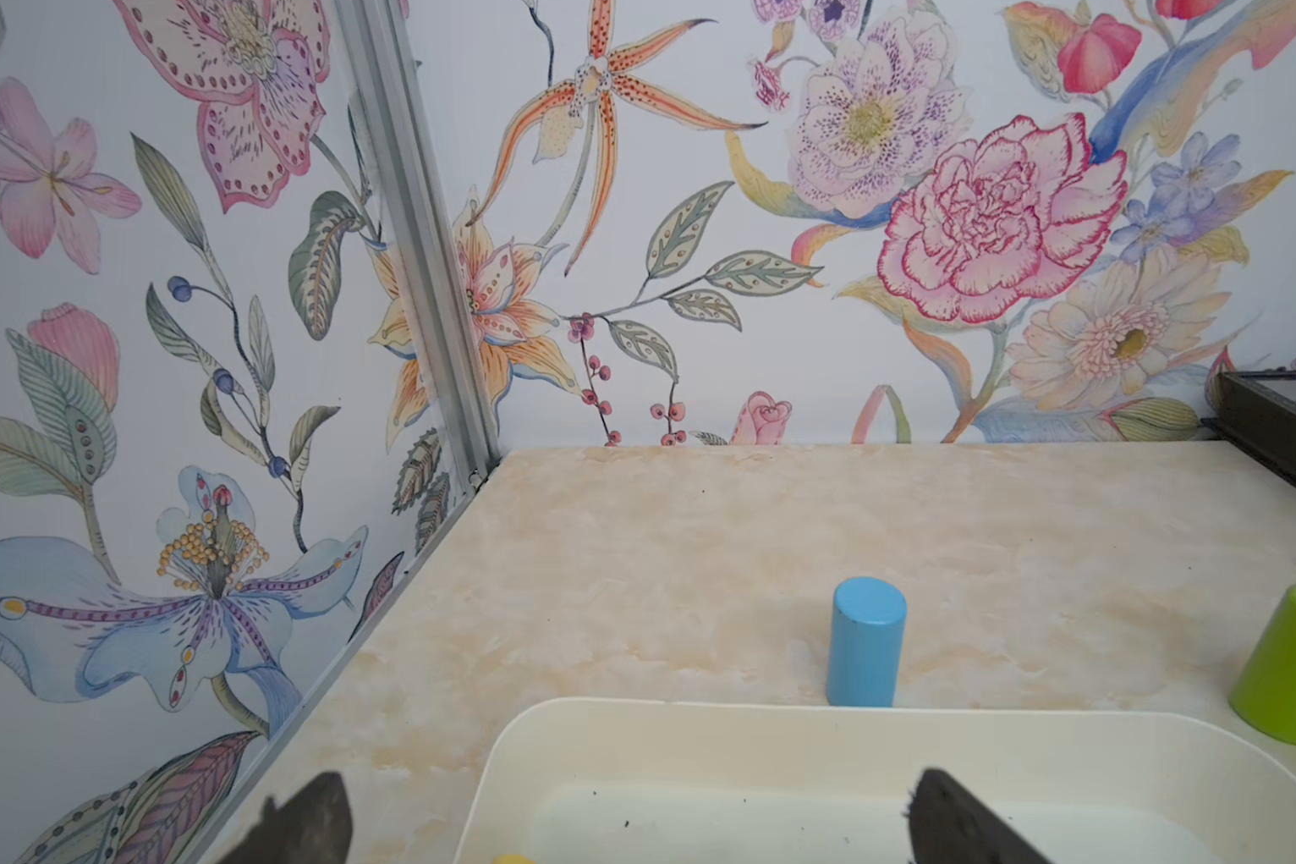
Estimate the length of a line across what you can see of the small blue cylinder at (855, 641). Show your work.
Physical size ≈ 2.8 cm
Edge pixels: (831, 639), (900, 645)
Size in the image = sqrt((900 - 831)^2 + (645 - 639)^2) = 69 px
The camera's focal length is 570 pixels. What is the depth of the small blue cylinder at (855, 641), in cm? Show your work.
Depth = focal length * physical size / size in the image = 570 * 2.8 / 69 = 23.1 cm
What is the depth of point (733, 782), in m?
0.24
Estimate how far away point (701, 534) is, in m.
0.40
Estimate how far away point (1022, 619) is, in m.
0.30
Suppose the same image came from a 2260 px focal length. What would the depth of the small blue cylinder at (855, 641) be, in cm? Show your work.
Depth = focal length * physical size / size in the image = 2260 * 2.8 / 69 = 91.7 cm
